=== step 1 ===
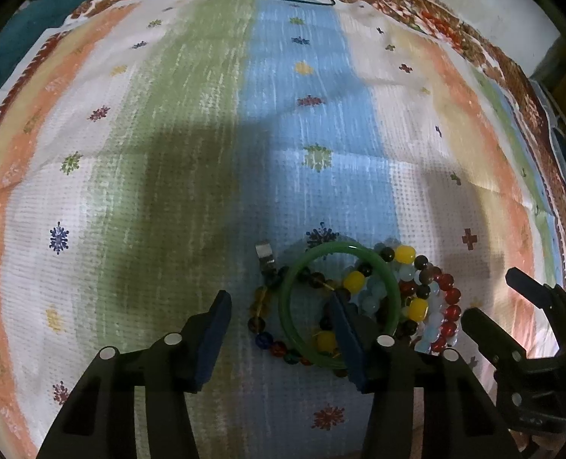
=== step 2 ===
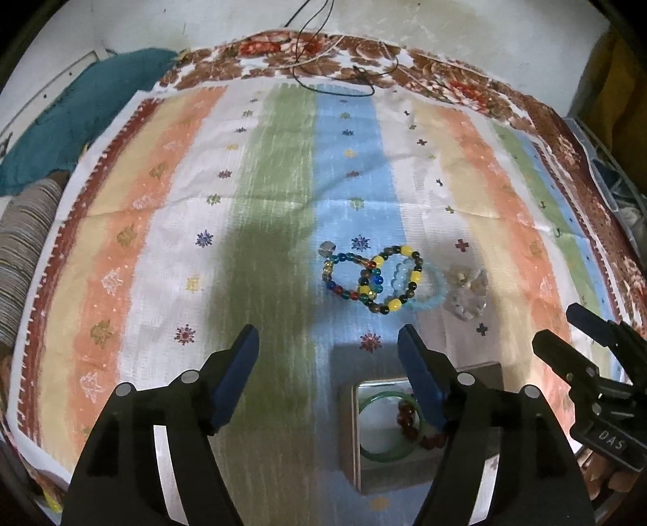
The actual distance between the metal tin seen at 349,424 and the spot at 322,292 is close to 136 mm.
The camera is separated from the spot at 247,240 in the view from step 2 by 276 mm.
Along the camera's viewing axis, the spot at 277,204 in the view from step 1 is 143 mm out.
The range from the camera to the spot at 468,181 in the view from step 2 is 371 mm.
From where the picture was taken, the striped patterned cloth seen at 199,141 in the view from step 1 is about 146 mm away.
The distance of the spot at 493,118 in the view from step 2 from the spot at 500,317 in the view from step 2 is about 685 mm.
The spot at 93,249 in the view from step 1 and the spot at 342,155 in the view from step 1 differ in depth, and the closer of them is the spot at 93,249 in the view from step 1.
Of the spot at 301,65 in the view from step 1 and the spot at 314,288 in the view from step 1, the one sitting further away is the spot at 301,65 in the view from step 1.
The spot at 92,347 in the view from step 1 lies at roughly 93 mm from the camera.
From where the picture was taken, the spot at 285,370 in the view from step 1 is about 116 mm away.
